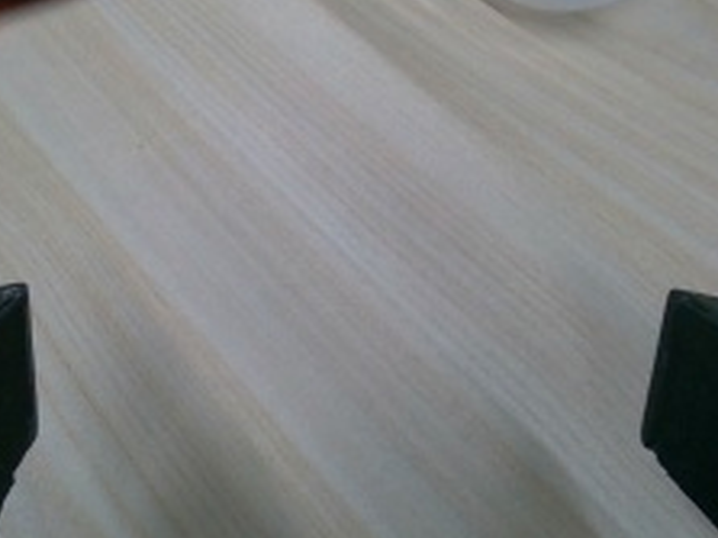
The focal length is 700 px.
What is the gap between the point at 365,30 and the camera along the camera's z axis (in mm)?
169

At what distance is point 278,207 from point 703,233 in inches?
3.31

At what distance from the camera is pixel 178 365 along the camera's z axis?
0.417 ft

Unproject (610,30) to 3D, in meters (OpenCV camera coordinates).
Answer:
(0.058, -0.056, 0.171)

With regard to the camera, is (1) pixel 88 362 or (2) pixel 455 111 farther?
(2) pixel 455 111

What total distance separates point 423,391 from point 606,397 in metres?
0.03

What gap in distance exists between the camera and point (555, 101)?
0.16 meters

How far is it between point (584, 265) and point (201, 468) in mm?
82

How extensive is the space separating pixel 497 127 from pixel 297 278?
57mm

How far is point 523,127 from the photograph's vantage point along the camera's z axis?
6.17 inches

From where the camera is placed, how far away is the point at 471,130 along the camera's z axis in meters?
0.16

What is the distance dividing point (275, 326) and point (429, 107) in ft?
0.20

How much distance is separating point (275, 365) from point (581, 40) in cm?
10.6

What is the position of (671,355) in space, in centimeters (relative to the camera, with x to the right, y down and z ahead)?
(3.8, 1.1, 9.1)

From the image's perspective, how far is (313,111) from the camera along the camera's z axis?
15.6cm

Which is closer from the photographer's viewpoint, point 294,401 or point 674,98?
point 294,401

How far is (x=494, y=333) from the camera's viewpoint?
0.440 ft

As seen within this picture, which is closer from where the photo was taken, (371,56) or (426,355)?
(426,355)

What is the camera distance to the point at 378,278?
0.14 m

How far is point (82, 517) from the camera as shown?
0.11 meters

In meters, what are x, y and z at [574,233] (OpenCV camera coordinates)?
(0.042, -0.007, 0.145)
